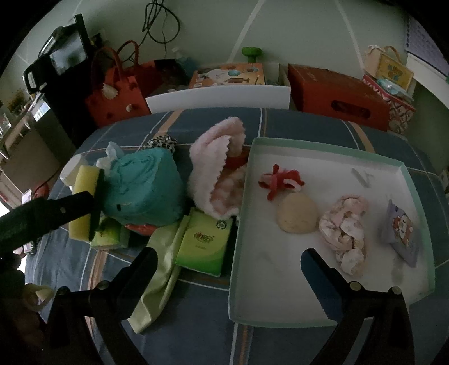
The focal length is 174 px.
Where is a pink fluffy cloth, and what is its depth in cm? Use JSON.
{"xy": [213, 168], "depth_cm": 19.1}
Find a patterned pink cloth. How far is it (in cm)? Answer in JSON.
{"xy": [346, 230], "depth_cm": 15.1}
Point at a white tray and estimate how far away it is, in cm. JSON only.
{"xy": [309, 314], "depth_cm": 13.5}
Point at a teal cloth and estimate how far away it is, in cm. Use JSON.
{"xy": [143, 185], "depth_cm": 14.6}
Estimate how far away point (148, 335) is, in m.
0.14
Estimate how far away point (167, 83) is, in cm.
49.8
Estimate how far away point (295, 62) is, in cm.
48.8
